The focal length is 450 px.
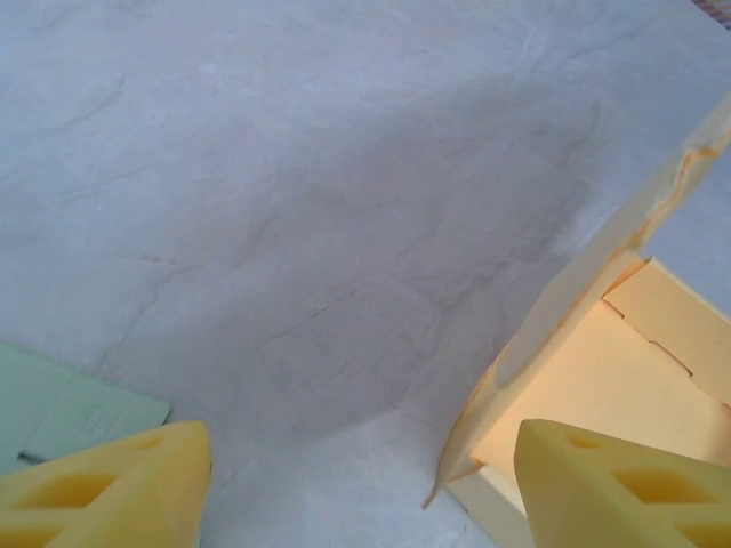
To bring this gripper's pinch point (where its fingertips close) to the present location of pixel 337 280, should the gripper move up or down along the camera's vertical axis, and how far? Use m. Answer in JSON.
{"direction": "up", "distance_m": 0.033}

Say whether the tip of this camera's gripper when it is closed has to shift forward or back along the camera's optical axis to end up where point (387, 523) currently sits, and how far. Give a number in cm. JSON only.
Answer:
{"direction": "forward", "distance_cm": 9.5}

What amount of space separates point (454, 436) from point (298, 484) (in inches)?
2.88

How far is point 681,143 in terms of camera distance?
1.153ft

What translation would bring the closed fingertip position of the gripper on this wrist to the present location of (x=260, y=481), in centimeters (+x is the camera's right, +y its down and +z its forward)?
(-4.2, 5.1, 9.5)

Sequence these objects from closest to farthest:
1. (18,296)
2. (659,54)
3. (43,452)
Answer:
(43,452) < (18,296) < (659,54)

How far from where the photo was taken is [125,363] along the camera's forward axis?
201mm

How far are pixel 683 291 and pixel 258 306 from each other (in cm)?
21.6

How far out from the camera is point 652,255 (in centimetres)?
28.8

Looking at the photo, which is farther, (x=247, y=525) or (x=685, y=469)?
(x=247, y=525)

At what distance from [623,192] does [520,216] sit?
90 millimetres

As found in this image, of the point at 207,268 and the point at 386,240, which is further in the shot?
the point at 386,240

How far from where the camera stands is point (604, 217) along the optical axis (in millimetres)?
297

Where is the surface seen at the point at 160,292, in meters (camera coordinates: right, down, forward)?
(-0.098, 0.009, 0.221)

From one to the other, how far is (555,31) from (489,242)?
260mm

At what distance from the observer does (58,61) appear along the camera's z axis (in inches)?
11.16

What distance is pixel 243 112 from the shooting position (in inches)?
11.35

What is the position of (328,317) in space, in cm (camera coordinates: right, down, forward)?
(-1.6, 2.2, 22.9)

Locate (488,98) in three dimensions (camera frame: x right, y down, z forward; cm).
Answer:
(9.8, -13.4, 33.8)

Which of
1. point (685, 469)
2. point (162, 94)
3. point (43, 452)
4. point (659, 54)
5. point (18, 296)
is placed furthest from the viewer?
point (659, 54)

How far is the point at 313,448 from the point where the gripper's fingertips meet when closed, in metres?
0.114

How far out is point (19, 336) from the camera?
0.199 metres

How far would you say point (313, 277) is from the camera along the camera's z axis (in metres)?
0.239

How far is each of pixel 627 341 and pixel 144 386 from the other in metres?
0.253

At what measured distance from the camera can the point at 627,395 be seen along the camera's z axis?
0.235 m

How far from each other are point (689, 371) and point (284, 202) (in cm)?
24.7

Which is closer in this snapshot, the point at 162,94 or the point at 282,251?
the point at 282,251
